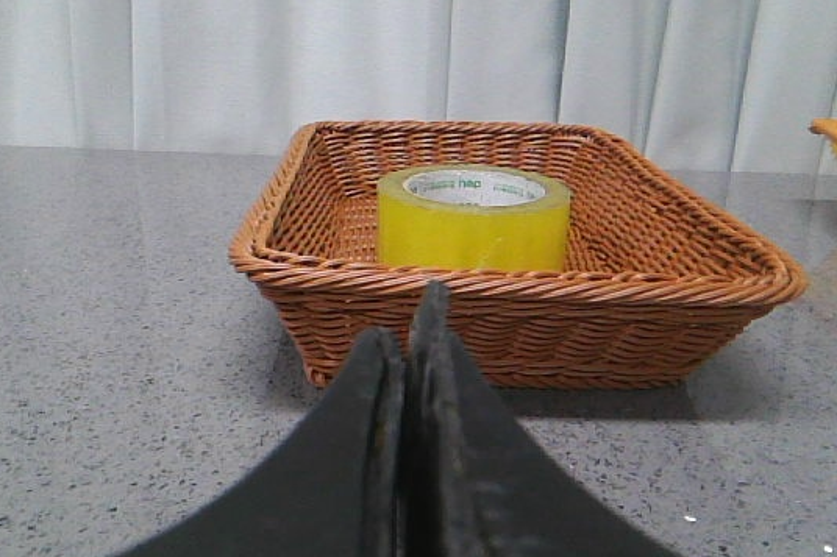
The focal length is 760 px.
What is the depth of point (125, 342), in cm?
37.9
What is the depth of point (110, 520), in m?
0.257
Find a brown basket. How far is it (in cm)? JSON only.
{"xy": [517, 290], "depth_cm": 29.4}
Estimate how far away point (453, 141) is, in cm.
61.5
